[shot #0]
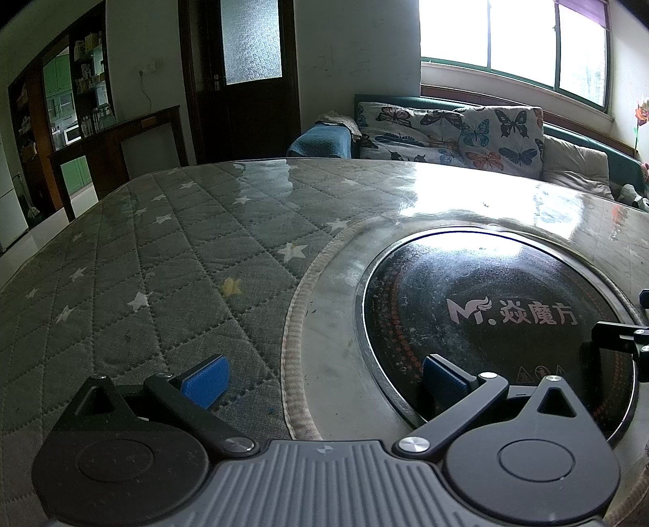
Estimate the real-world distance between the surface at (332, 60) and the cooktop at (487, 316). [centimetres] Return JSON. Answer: {"result_cm": 199.2}
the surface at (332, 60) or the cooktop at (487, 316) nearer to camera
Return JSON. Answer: {"result": "cooktop at (487, 316)"}
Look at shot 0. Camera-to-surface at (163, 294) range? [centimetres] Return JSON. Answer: {"result_cm": 20.9}
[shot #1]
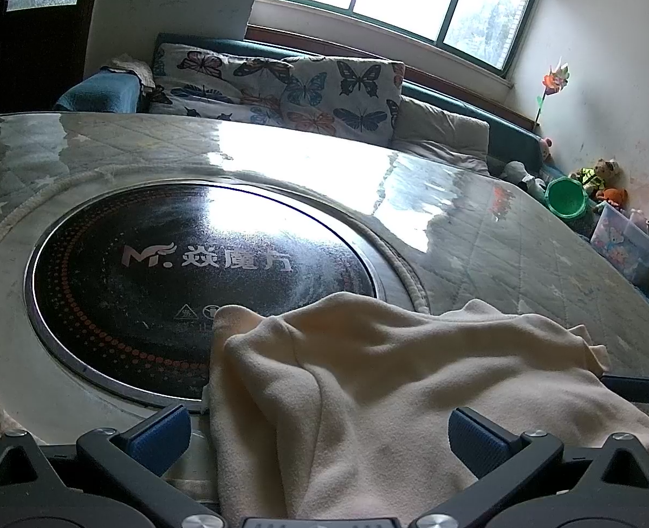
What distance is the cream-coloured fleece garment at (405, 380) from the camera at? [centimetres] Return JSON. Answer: {"result_cm": 17.7}
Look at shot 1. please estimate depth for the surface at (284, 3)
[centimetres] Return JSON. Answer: {"result_cm": 215.6}
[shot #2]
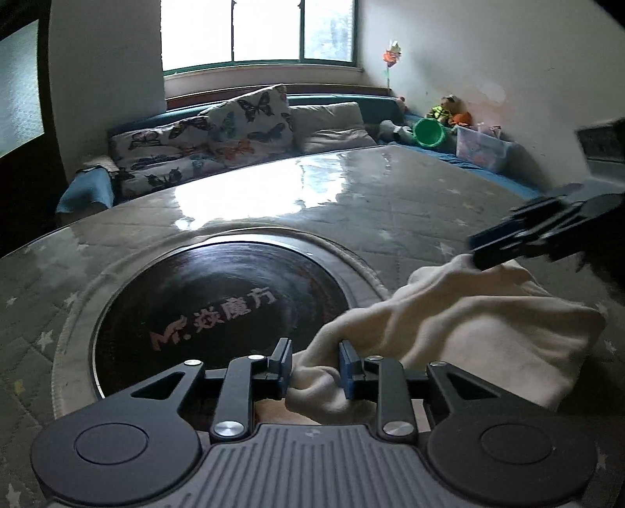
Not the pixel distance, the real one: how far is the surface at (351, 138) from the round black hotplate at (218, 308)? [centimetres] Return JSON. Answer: {"result_cm": 187.6}
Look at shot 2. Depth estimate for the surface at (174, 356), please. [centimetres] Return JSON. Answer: {"result_cm": 19.8}
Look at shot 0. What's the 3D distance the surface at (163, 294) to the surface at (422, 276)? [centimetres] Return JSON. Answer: {"result_cm": 20.0}
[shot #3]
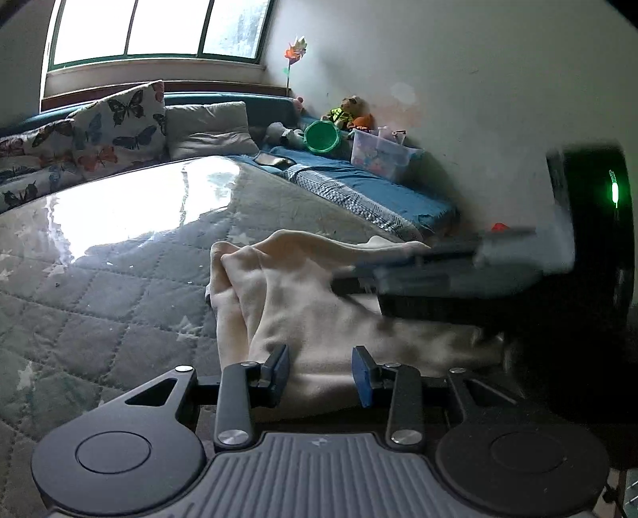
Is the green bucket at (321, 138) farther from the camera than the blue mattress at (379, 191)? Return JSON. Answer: {"result": true}
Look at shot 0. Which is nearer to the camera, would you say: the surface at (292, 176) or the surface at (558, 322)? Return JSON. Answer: {"result": "surface at (558, 322)"}
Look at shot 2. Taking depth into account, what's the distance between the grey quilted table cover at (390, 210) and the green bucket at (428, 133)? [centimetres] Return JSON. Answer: {"result_cm": 200.4}
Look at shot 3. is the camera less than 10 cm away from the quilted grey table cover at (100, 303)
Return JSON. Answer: {"result": false}
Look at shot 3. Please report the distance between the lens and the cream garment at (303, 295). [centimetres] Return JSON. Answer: {"result_cm": 22.3}
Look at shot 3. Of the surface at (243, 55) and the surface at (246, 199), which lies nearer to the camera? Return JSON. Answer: {"result": "surface at (246, 199)"}
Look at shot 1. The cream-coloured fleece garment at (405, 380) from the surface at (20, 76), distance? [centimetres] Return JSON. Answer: {"result_cm": 248.3}
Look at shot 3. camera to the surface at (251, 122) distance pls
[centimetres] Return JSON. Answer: {"result_cm": 190.8}
